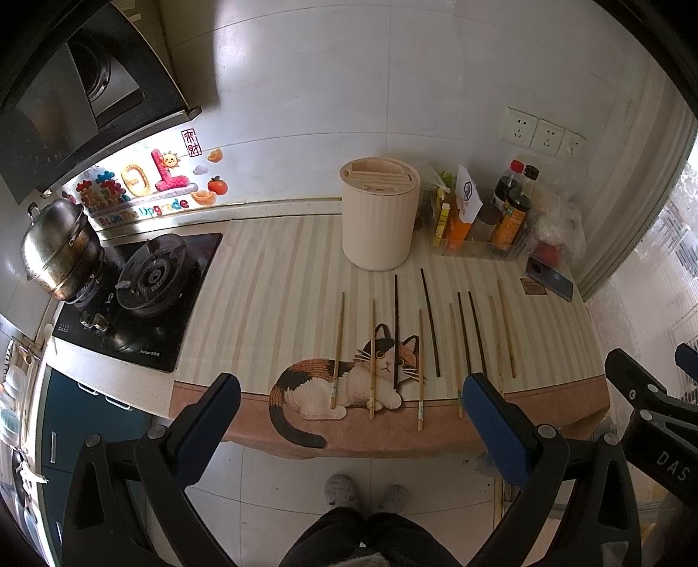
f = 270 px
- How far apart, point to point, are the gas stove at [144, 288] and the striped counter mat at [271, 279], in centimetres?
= 34
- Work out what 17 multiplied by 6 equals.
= 17 multiplied by 6 equals 102.
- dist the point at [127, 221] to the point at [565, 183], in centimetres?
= 136
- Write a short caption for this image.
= Chopsticks spread out across a kitchen counter.
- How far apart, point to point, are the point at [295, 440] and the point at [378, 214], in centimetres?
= 40
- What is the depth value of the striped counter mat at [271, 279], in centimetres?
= 56
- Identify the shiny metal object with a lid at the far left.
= It is a metal cooking pot.
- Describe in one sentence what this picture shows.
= A kitchen counter seen from above has loose chopsticks laid out on a striped covering with a cat design, with a gas stove on the left and bottles at the back right, while gripper jaws and someone's legs show at the bottom.
